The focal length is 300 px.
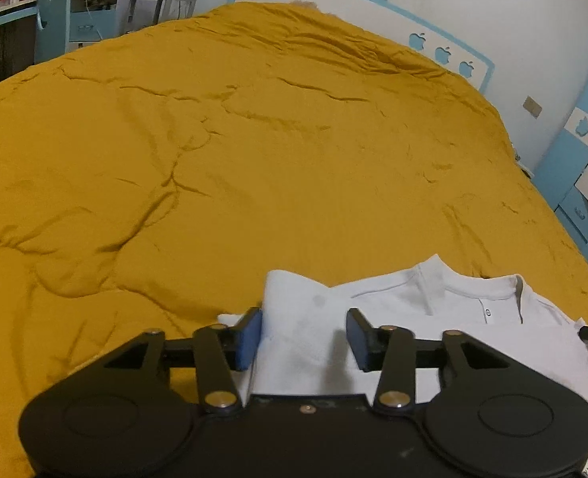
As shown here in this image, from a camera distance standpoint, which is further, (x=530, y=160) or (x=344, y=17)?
(x=530, y=160)

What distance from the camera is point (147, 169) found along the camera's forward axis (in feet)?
0.705

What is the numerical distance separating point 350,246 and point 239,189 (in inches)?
3.84

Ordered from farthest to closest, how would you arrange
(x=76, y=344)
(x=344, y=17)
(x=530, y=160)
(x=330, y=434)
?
(x=530, y=160)
(x=344, y=17)
(x=76, y=344)
(x=330, y=434)

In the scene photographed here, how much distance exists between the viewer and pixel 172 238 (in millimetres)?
183

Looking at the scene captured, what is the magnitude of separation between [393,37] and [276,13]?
628 mm

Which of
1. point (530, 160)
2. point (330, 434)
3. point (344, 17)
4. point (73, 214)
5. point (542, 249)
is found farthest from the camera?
point (530, 160)

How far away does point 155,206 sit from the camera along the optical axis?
0.644 feet

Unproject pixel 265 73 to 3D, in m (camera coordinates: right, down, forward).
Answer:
(-0.064, -0.350, 0.551)

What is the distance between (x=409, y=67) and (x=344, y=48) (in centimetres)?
31.1

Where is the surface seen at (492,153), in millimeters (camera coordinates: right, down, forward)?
(683, -299, 819)

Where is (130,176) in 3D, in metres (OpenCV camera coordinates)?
(-0.129, -0.049, 0.203)

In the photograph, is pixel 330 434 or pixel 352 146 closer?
pixel 330 434

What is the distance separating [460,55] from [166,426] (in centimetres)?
175.0

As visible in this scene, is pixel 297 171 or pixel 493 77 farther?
pixel 493 77

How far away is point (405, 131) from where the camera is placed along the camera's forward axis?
22.09 inches

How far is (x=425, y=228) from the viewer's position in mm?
281

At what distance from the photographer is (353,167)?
0.328 metres

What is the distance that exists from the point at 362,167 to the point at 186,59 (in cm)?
40.4

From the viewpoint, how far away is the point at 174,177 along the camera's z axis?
0.220 metres

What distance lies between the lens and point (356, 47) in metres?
0.936

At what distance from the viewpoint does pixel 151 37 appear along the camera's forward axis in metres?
0.508

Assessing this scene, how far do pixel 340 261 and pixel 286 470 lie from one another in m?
0.172
